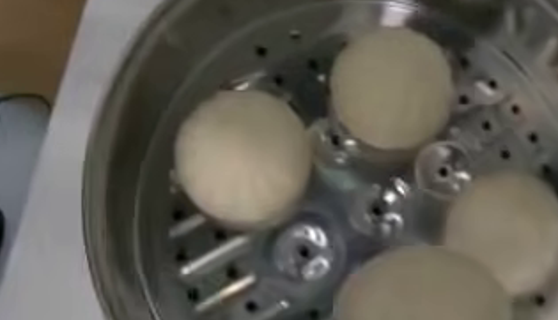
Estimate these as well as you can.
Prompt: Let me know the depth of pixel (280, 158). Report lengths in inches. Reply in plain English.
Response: Somewhere near 13.1 inches.

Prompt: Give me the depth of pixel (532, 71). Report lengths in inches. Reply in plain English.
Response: It's about 13.9 inches away.

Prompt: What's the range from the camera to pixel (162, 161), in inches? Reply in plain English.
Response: Approximately 14.3 inches.

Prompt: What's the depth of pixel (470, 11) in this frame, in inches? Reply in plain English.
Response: I'd say 14.1 inches.

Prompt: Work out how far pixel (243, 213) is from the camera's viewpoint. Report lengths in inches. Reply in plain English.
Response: That's 13.2 inches.

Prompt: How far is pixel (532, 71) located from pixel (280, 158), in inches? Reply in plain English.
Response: My estimate is 6.7 inches.

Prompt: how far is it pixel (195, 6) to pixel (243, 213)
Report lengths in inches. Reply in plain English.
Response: They're about 4.5 inches apart.

